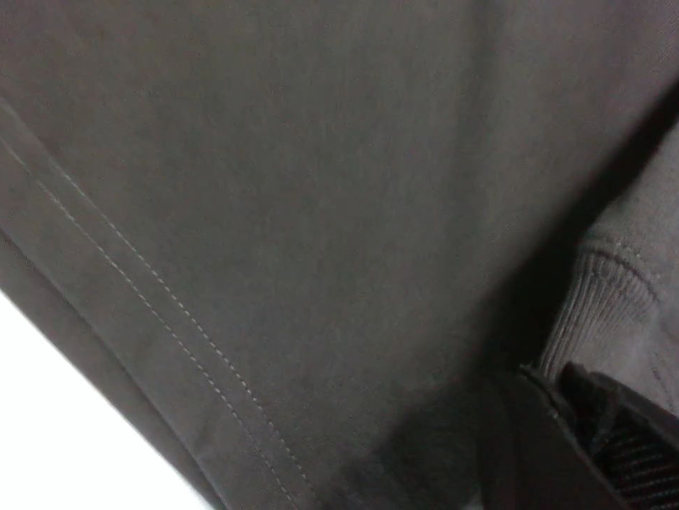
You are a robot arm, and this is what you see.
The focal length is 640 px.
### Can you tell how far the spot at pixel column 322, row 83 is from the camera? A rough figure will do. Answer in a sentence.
Measured from the camera, the spot at pixel column 322, row 83 is 17 cm away.

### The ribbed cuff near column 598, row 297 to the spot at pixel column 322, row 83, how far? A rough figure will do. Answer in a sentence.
distance from the ribbed cuff near column 598, row 297 to the spot at pixel column 322, row 83 is roughly 9 cm

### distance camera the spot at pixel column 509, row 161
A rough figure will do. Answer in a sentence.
The photo places the spot at pixel column 509, row 161 at a depth of 18 cm.

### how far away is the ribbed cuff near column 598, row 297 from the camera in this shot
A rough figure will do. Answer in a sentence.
The distance between the lens and the ribbed cuff near column 598, row 297 is 17 cm.

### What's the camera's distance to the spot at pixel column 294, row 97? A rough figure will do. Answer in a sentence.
The spot at pixel column 294, row 97 is at a depth of 17 cm.

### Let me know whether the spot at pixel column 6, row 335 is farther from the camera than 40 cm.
no

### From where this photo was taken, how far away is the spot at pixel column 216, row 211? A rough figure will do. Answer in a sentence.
The camera sees the spot at pixel column 216, row 211 at a depth of 17 cm.

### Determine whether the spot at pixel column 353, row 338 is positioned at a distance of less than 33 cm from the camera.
yes

